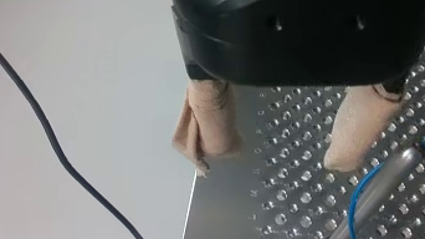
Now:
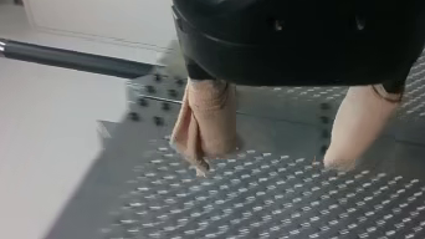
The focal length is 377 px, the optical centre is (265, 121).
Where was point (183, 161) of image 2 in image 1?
out of view
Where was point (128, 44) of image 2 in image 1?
out of view
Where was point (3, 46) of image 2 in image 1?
out of view
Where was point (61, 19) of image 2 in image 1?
out of view
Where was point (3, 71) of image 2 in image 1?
out of view
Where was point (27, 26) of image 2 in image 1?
out of view
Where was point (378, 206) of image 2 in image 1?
out of view
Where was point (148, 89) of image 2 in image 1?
out of view
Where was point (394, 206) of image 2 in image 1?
out of view
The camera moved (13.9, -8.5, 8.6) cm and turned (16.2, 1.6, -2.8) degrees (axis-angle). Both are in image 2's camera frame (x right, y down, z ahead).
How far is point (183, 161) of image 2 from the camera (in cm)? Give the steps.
Same point in image 1: out of view, so can't triangulate
Depth by eye ≈ 42.8 cm
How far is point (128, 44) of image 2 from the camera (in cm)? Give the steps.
Same point in image 1: out of view, so can't triangulate
Depth by eye ≈ 177.6 cm
